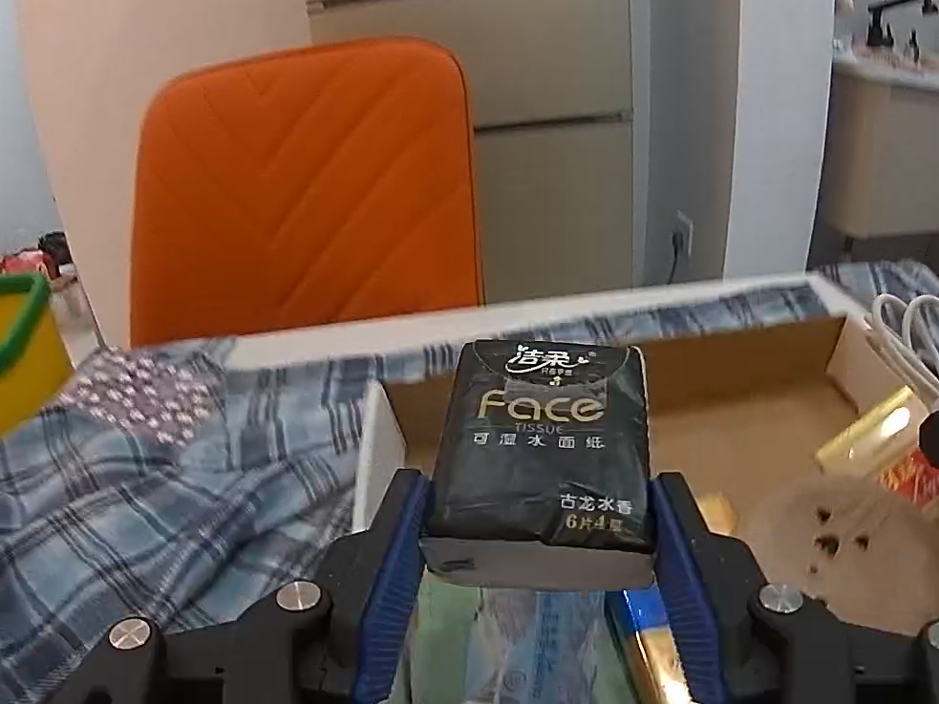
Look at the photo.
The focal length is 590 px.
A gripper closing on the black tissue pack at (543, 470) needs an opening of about 4.5 cm.
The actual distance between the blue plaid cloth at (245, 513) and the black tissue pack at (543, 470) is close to 17.3 cm.
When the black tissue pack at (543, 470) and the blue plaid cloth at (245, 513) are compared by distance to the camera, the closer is the black tissue pack.
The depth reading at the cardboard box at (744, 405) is 28.4 cm.
